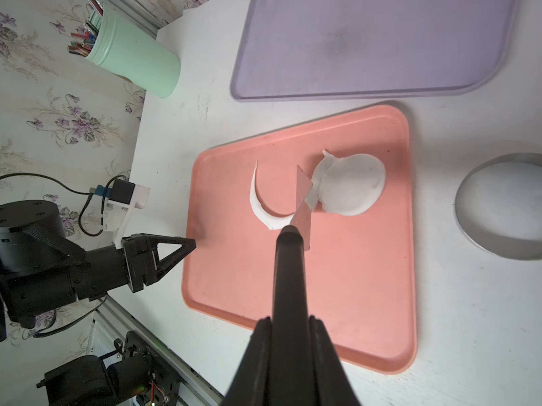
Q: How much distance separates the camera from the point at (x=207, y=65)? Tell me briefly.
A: 504 mm, roughly.
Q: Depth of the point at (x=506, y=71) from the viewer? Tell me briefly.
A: Roughly 201 mm.
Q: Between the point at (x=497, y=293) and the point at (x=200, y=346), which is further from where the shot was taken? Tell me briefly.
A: The point at (x=200, y=346) sits farther back.
